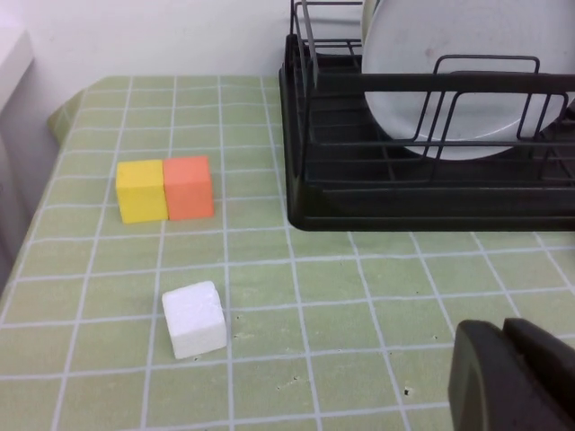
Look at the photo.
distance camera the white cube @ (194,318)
34.4 cm

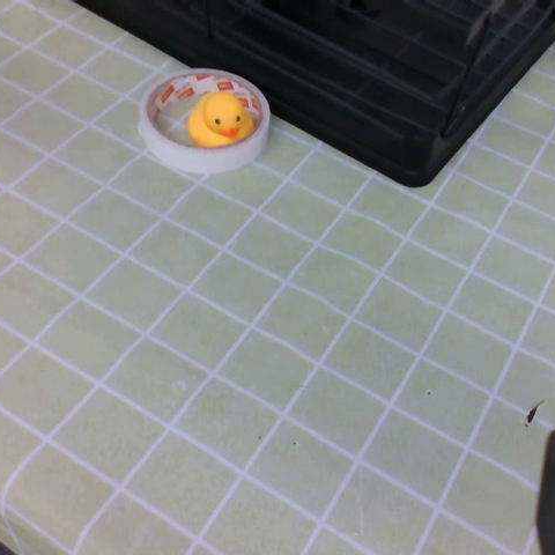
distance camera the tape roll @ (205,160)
49.5 cm

